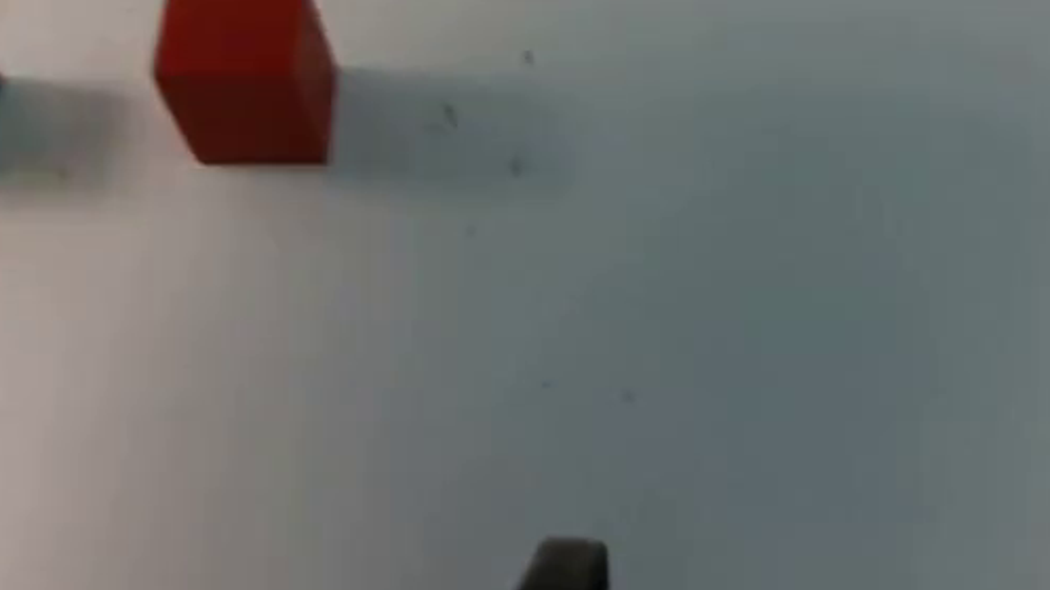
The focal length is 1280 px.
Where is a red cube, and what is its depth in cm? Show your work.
Location: (245, 64)
Edges: (154, 68), (334, 68)
Apparent span = 334 − 154 = 180 px
Actual span ≈ 6.8 cm
Distance from the camera = focal length × actual span ÷ apparent span = 1280 × 6.8 ÷ 180 = 48.4 cm
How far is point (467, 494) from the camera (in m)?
0.422
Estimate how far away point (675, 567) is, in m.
0.409
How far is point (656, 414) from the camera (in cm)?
43.7
